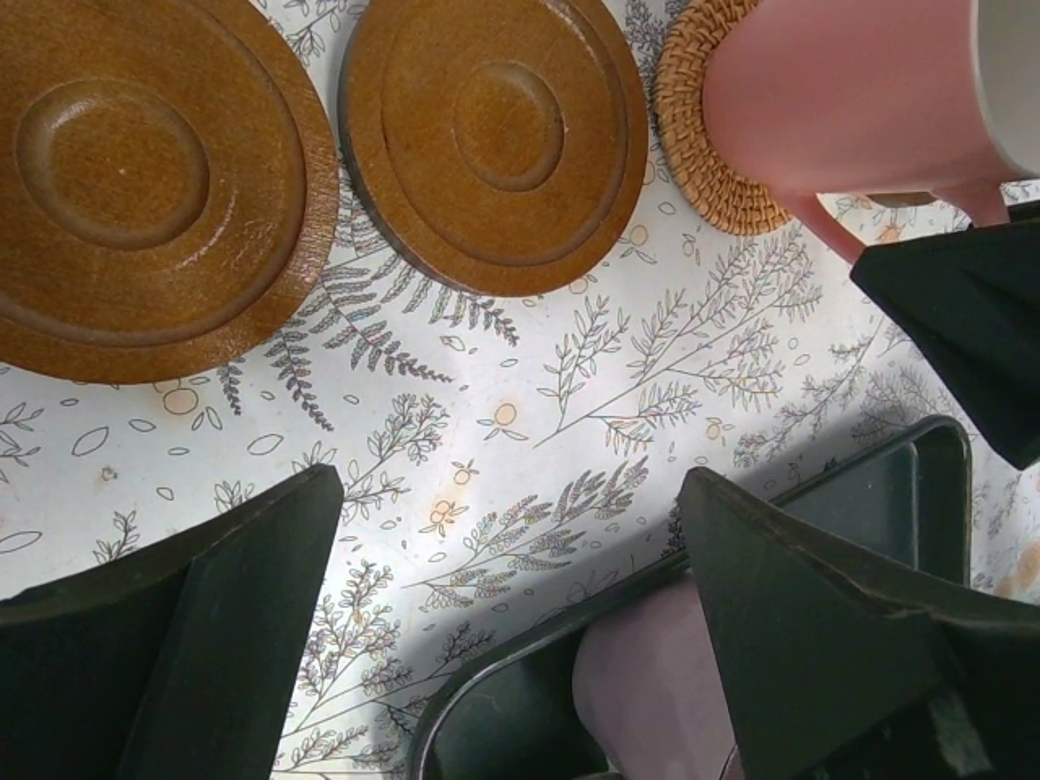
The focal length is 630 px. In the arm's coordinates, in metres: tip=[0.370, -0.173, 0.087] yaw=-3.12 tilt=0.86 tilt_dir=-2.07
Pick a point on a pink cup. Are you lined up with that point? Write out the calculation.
Pink cup: at (836, 96)
Spot straight below the gripper: (400, 424)
Error right in the image ≈ 0.113 m
Error up in the image ≈ 0.103 m
Image right, in the arm's axes = (cos(yaw), sin(yaw)) = (cos(-3.12), sin(-3.12)) = (-1.000, -0.022)
Image up, in the arm's axes = (-sin(yaw), cos(yaw)) = (0.022, -1.000)
Move = error right × image right + error up × image up = 0.113 × (-1.000, -0.022) + 0.103 × (0.022, -1.000) = (-0.111, -0.105) m
New position = tip + move = (0.370, -0.173) + (-0.111, -0.105) = (0.259, -0.278) m
Length of the move = √((-0.111)² + (-0.105)²) = 0.153 m
Lined up (within 0.02 m)? 0.153 ≥ 0.02, so no
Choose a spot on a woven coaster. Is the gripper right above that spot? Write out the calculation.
Woven coaster: at (735, 203)
Spot straight below the gripper: (400, 424)
Error right in the image ≈ 0.142 m
Error up in the image ≈ 0.081 m
Image right, in the arm's axes = (cos(yaw), sin(yaw)) = (cos(-3.12), sin(-3.12)) = (-1.000, -0.022)
Image up, in the arm's axes = (-sin(yaw), cos(yaw)) = (0.022, -1.000)
Move = error right × image right + error up × image up = 0.142 × (-1.000, -0.022) + 0.081 × (0.022, -1.000) = (-0.140, -0.084) m
New position = tip + move = (0.370, -0.173) + (-0.140, -0.084) = (0.230, -0.257) m
Length of the move = √((-0.140)² + (-0.084)²) = 0.163 m
Lined up (within 0.02 m)? 0.163 ≥ 0.02, so no
